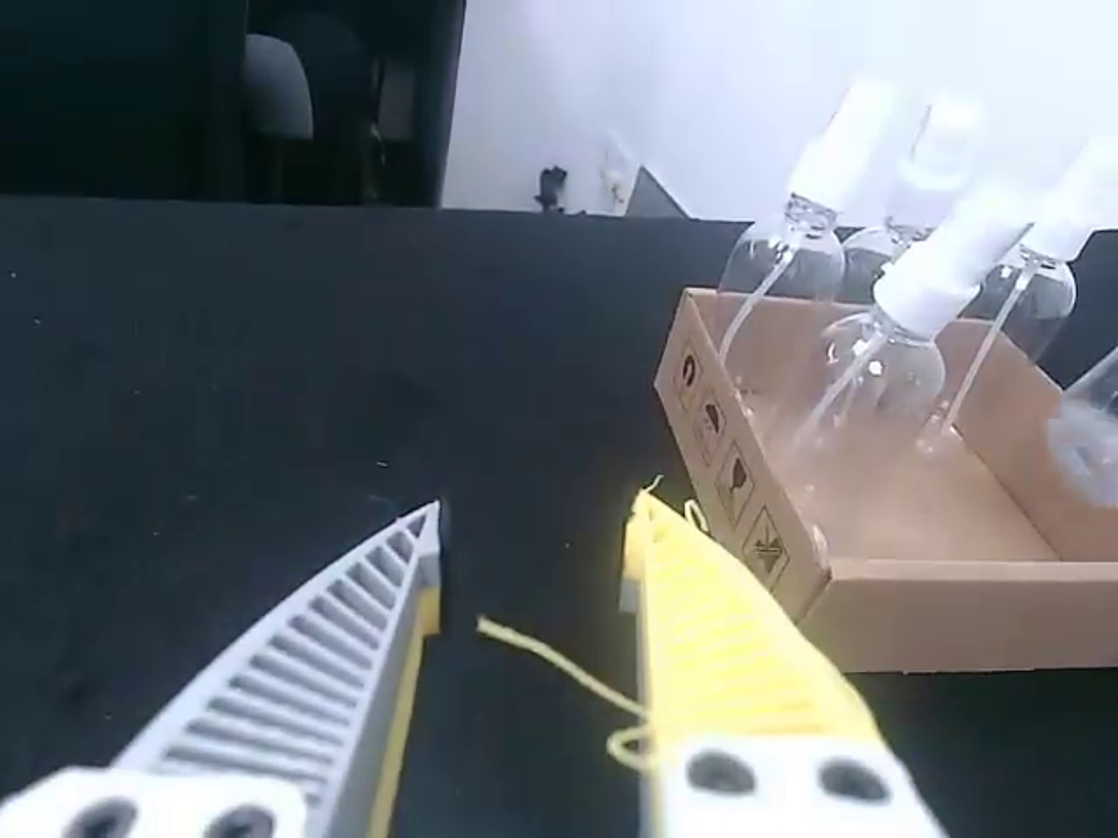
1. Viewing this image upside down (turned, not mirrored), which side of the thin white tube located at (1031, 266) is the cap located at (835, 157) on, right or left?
right
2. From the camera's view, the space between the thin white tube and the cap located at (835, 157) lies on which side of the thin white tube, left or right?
left
